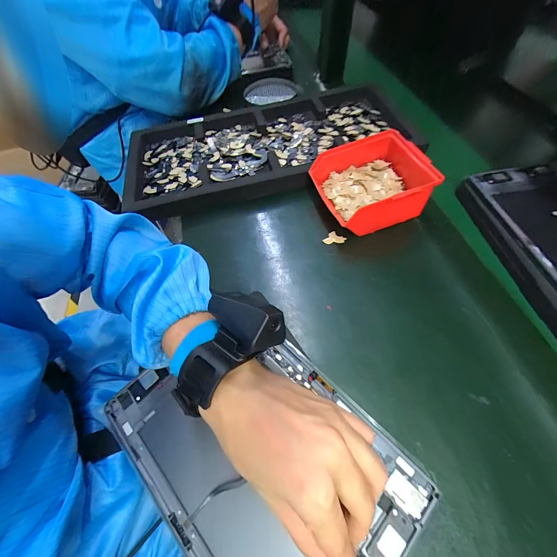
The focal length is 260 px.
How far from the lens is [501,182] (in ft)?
1.199

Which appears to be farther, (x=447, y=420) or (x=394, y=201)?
(x=394, y=201)

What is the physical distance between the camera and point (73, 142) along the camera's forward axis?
2.089 feet

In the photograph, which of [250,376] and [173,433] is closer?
[250,376]

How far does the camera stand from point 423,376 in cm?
27.0

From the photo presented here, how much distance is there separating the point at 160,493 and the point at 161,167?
45.2 centimetres

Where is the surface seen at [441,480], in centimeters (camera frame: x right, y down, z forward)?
(14.3, 17.8, 22.5)

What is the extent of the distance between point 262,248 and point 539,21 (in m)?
0.907

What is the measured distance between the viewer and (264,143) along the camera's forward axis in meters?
0.469

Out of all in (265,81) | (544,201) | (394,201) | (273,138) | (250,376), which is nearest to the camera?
(250,376)

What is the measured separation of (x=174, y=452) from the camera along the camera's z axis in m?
0.235

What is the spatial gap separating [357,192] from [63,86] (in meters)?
0.616

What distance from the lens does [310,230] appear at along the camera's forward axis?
0.372 metres

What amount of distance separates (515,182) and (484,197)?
65mm

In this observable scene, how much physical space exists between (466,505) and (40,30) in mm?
858

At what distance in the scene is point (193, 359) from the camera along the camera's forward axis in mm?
195

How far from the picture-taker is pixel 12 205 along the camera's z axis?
0.205m

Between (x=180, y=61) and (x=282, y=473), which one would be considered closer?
(x=282, y=473)

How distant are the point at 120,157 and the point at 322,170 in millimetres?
544

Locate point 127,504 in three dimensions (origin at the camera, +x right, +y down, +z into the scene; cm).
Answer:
(-17.9, 26.8, 30.3)

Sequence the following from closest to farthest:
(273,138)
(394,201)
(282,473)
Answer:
(282,473), (394,201), (273,138)

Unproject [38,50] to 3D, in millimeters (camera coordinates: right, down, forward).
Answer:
(-433, -412, 461)

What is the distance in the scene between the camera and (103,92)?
0.499 meters
